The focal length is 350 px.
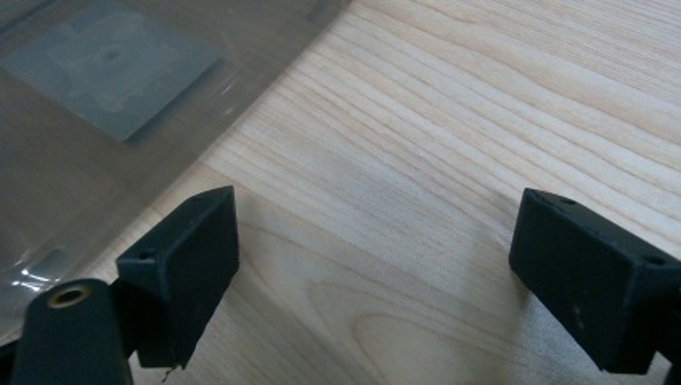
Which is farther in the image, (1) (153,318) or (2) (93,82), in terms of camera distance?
(2) (93,82)

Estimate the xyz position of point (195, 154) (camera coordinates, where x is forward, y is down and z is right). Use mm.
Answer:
(118, -13, -49)

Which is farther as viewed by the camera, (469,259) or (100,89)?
(100,89)

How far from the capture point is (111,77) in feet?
0.441

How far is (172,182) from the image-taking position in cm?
11.3

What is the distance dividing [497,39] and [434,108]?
0.159ft

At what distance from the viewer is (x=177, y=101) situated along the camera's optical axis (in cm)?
12.9

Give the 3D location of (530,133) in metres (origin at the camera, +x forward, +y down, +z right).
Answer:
(0.122, -0.021, 0.067)

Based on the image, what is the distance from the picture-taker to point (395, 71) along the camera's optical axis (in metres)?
0.136

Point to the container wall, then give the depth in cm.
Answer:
(121, 105), 12.8 cm

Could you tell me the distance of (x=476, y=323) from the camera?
0.306 feet

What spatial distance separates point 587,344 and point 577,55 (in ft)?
0.400

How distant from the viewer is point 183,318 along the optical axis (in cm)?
6.6

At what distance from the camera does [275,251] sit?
10.3 centimetres

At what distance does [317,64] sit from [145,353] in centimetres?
11.3

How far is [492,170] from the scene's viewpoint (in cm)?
11.5

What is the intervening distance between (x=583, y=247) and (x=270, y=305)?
7.5cm

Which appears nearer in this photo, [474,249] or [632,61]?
[474,249]
